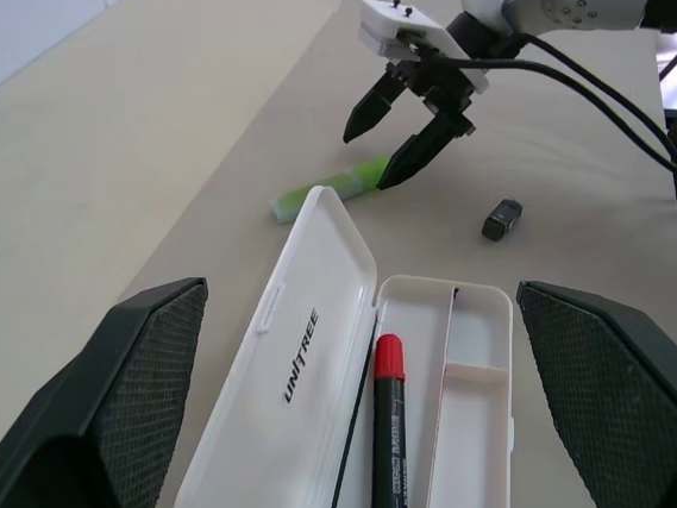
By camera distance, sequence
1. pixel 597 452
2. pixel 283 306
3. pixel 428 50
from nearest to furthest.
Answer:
1. pixel 597 452
2. pixel 283 306
3. pixel 428 50

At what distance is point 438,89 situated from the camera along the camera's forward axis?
0.34m

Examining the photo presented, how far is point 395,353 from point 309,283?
7.2cm

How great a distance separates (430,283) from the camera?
0.32 m

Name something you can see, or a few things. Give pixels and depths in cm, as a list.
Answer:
- red marker (390, 433): 24.4 cm

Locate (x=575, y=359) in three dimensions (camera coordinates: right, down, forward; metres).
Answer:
(0.041, 0.018, 0.080)

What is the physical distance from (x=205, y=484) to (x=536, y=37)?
1.169 feet

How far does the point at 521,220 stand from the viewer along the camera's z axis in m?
0.36

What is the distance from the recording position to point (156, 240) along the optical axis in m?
0.39

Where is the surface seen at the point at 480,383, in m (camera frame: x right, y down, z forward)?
(0.082, 0.076, 0.273)

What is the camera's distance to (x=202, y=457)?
0.17m

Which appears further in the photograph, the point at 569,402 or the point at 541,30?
the point at 541,30

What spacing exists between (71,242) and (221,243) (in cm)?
13.8

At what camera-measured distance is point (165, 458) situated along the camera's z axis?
7.7cm

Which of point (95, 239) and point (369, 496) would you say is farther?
point (95, 239)

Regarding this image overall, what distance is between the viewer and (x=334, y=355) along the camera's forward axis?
26.9 centimetres

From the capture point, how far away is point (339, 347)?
0.27 metres

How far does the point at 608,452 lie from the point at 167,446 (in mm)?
70
